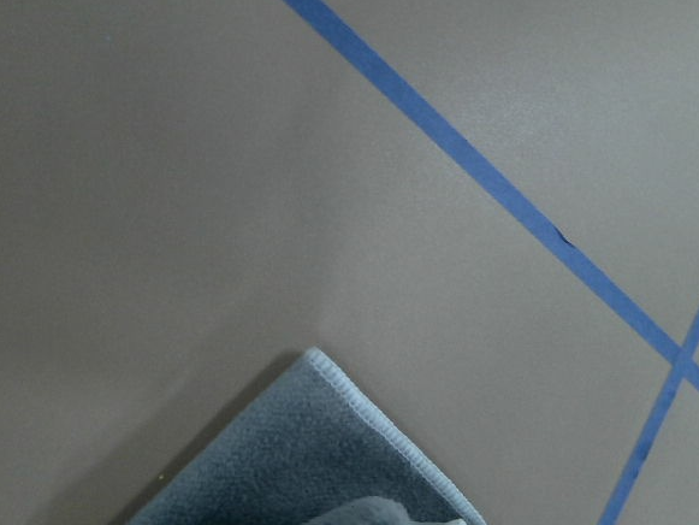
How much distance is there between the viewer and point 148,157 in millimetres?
176

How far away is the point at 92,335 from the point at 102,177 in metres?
0.048

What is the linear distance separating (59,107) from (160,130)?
0.029 m

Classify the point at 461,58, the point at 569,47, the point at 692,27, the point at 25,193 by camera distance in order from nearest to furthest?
the point at 25,193 < the point at 461,58 < the point at 569,47 < the point at 692,27

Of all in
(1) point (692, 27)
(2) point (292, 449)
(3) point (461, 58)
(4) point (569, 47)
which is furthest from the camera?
(1) point (692, 27)

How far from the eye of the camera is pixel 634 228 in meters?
0.257

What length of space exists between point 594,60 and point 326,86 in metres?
0.130

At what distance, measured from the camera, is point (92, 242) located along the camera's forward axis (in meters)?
0.170

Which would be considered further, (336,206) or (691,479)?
(691,479)

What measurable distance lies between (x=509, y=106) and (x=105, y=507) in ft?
0.676

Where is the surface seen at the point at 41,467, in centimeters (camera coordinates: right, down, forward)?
(-9.1, 6.1, 16.7)

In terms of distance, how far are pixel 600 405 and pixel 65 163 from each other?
0.763ft

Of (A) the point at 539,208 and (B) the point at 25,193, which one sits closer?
(B) the point at 25,193

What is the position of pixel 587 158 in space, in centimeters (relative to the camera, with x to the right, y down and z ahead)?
(10.6, -4.6, 24.6)

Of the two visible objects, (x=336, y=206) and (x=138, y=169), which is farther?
(x=336, y=206)

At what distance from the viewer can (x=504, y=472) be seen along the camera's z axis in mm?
227

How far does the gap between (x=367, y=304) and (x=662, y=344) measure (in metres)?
0.156

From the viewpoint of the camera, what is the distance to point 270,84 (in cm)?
19.0

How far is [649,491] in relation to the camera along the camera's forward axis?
26.3 centimetres

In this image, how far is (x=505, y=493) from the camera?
228 millimetres

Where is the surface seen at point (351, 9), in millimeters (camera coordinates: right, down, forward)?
(1, -92, 201)

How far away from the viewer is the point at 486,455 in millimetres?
224

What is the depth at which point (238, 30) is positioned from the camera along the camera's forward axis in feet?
0.609
